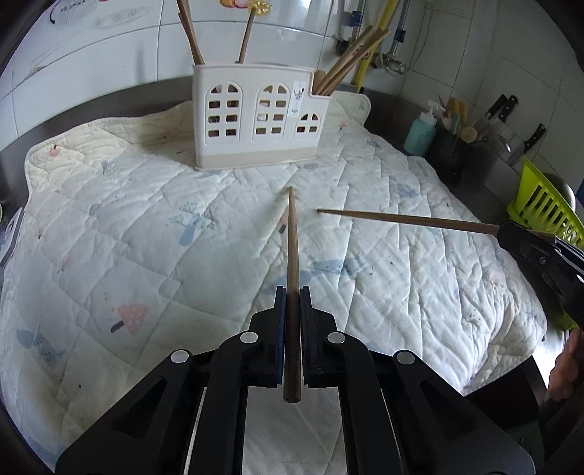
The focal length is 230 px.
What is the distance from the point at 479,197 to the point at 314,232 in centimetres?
53.2

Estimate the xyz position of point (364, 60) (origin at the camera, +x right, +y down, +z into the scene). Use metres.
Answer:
(0.171, -0.425, 0.402)

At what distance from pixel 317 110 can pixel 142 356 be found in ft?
1.121

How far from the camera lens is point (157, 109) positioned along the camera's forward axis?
11.23 inches

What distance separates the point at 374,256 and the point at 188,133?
35.7 cm

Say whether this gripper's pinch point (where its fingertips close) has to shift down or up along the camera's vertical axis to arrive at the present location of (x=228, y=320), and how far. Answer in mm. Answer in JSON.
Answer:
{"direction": "down", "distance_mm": 27}

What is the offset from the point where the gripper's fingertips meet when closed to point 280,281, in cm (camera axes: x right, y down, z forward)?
(-1.1, 0.2, 5.3)

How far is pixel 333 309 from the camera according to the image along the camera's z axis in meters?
0.174

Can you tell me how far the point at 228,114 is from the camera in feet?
0.769

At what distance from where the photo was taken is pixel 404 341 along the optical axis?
159 millimetres

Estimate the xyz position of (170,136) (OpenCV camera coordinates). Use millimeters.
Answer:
(-216, -174, 323)

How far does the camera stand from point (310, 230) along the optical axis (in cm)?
22.9

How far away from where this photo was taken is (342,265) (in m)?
0.205

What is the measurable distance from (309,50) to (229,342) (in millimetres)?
514

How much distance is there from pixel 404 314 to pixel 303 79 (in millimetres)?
288

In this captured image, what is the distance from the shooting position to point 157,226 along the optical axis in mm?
197

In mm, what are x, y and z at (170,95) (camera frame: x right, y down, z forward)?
(-209, -236, 282)

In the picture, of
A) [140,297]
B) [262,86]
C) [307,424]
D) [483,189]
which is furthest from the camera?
[483,189]

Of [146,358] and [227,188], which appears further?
[227,188]

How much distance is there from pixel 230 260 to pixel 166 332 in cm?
8.2

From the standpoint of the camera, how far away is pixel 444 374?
13.6cm

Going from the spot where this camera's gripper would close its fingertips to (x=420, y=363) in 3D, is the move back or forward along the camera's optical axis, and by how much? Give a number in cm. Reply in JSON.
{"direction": "back", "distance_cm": 7.1}

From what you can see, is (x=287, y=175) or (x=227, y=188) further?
(x=287, y=175)

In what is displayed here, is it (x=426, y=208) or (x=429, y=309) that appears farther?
(x=426, y=208)

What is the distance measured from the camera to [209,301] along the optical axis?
0.158m

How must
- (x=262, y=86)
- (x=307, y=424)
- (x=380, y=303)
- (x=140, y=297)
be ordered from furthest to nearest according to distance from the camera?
(x=262, y=86), (x=380, y=303), (x=140, y=297), (x=307, y=424)

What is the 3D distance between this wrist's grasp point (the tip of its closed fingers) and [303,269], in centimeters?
6.6
